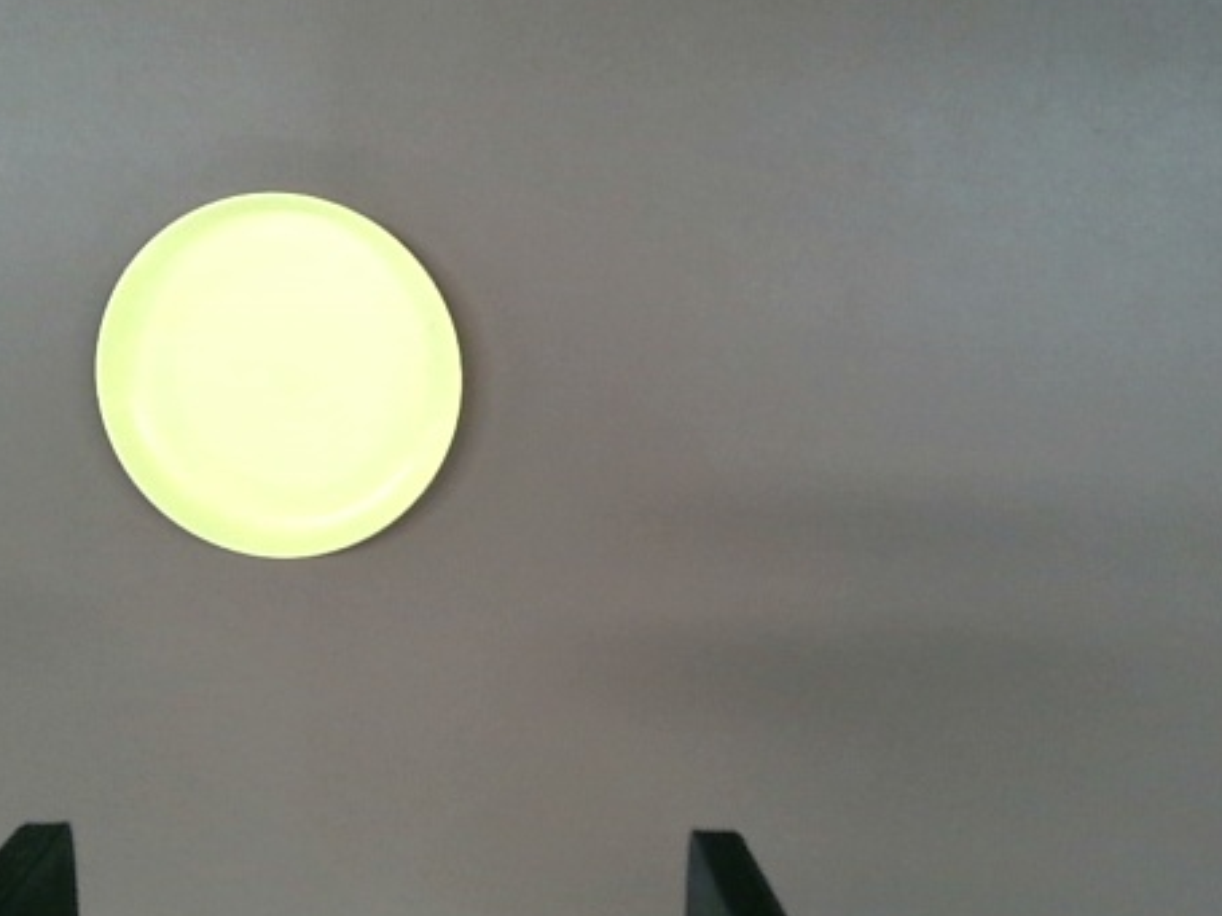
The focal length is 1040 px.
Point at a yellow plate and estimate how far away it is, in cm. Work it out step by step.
Location: (280, 363)
Edge pixels: (279, 194), (279, 557)
Span in pixels = 557 − 194 = 363 px
True span ≈ 18.5 cm
Distance from the camera = focal length × true span ÷ span in pixels = 1040 × 18.5 ÷ 363 = 53.0 cm
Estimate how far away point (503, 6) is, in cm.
50.7
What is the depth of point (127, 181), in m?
0.52
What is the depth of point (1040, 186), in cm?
51.9
